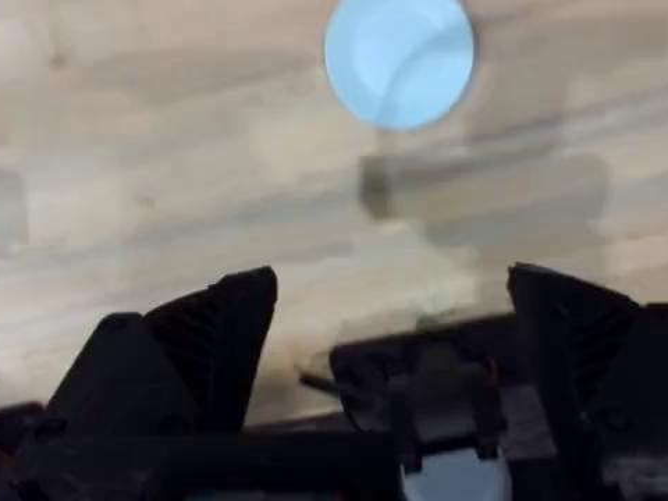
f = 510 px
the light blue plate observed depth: 15.6 inches
